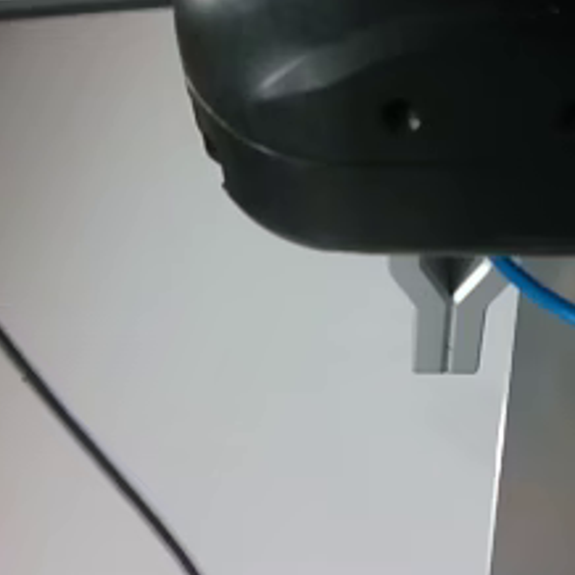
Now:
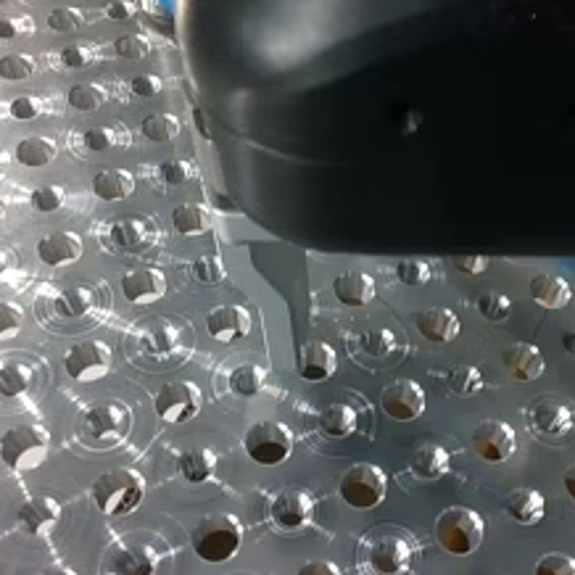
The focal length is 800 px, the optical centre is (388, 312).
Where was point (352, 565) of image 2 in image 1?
out of view
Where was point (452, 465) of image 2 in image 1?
out of view
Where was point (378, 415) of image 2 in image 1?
out of view
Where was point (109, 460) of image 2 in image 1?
out of view
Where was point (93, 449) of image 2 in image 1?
out of view
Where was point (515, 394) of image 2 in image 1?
out of view
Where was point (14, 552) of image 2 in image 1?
out of view
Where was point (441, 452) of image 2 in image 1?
out of view
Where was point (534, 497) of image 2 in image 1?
out of view
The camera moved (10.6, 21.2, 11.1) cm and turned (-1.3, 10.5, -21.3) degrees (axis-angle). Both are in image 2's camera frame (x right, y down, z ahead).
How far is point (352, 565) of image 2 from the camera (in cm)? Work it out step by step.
Same point in image 1: out of view, so can't triangulate
Depth by eye ~ 14.7 cm
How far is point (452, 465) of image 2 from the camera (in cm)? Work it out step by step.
Same point in image 1: out of view, so can't triangulate
Depth by eye ~ 15.9 cm
